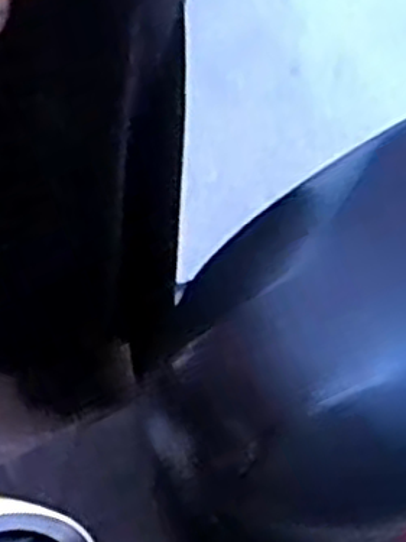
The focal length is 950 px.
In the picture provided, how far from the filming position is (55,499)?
1.170 meters

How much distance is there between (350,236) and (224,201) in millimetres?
899

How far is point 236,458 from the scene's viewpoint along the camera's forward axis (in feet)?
2.822

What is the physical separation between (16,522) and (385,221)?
43.2 cm

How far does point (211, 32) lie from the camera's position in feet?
6.277

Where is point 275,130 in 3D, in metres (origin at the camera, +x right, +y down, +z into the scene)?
(0.139, -0.272, 1.867)

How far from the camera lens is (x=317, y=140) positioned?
1.861 meters

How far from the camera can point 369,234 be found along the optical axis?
907 mm

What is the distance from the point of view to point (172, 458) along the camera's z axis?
2.895ft

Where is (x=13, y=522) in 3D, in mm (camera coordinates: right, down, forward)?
(-158, 210, 784)

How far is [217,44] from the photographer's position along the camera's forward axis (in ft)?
6.258

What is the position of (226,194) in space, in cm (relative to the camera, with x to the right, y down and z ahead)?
(4.2, -14.4, 180.3)

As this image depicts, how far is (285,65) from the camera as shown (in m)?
1.922

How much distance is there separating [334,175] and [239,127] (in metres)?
0.940

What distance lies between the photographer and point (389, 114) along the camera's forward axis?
1858 millimetres
